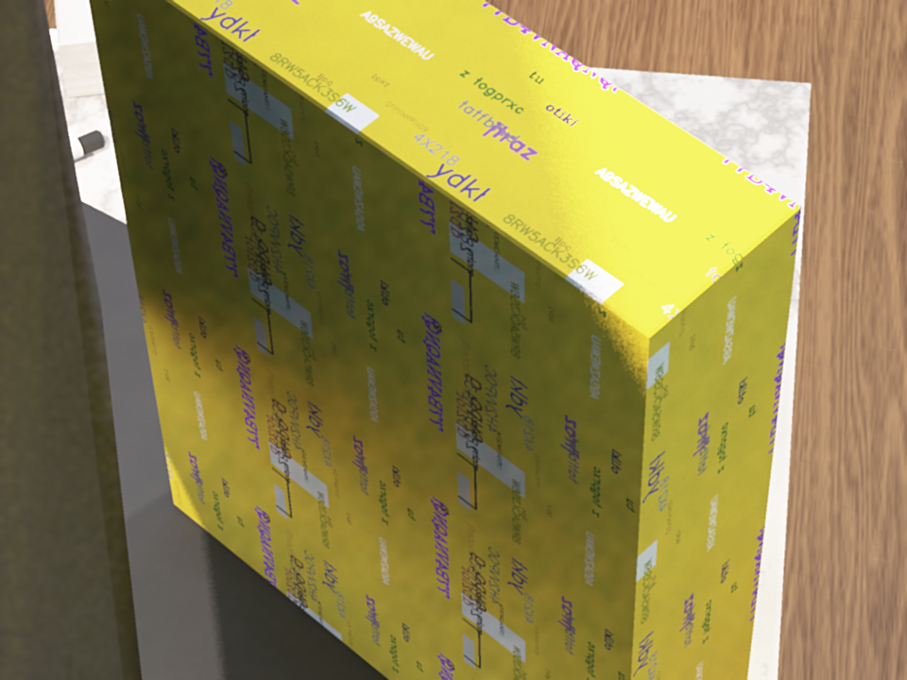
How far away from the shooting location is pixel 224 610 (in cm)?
94.2

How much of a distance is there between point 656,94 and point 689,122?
0.020m

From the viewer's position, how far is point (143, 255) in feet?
2.823

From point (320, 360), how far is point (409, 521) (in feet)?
0.196

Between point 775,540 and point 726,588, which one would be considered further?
point 775,540

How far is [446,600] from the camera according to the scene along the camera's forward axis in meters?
0.849

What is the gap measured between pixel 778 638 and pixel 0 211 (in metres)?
0.504

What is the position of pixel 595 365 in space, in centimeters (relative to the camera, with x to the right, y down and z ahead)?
(3.6, 0.7, 69.7)

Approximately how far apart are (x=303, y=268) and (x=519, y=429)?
0.083 meters

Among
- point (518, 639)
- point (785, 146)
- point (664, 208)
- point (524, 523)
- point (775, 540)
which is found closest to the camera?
point (664, 208)

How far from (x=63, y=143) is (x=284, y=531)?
0.603ft

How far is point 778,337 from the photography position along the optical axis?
732mm

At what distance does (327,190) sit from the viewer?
745mm

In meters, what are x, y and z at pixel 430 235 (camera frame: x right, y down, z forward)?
(-0.006, -0.027, 0.719)

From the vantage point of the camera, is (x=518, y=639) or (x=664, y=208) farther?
(x=518, y=639)

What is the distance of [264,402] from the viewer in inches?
33.88

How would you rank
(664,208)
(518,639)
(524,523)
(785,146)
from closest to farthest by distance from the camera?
(664,208) → (524,523) → (518,639) → (785,146)

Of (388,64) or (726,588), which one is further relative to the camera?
(726,588)

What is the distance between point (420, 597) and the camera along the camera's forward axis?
862 millimetres

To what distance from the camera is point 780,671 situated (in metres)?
1.793

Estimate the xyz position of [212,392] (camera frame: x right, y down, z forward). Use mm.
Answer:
(-77, 17, 886)

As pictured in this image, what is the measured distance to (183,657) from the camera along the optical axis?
930 mm
